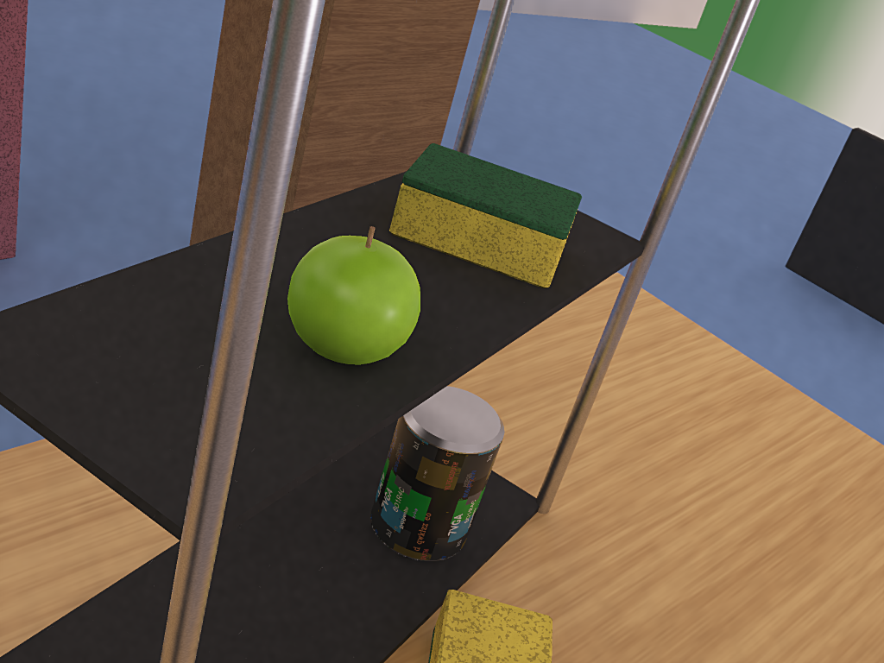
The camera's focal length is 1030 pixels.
Please report the distance between the lens and the sponge seen at (485,214). Measure in m. Roughly is fine.
about 0.61 m

Is it more than 1 m from the camera to the can seen at (436,475)? Write 1 for yes and 0 for no.
0

Tell me how far into the scene point (250,445) sits, measured from the camera. Measure in m. Roughly is fine.
about 0.43 m

Tell me by how much point (90,256) is farther from the camera than point (424,236). Measure in m. Roughly is fine.
about 1.50 m

I need to know if point (345,275) is closer than 0.3 m to the camera. Write 1 for yes and 0 for no.
0

